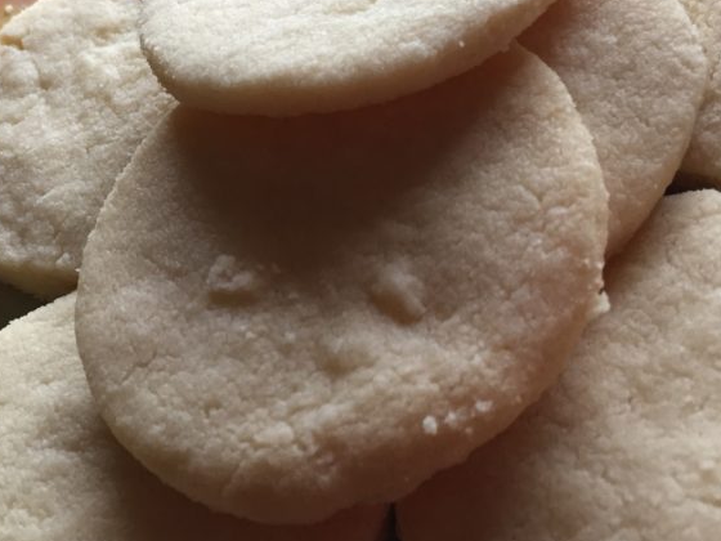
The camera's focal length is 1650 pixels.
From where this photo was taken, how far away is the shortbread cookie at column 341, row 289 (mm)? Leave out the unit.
190
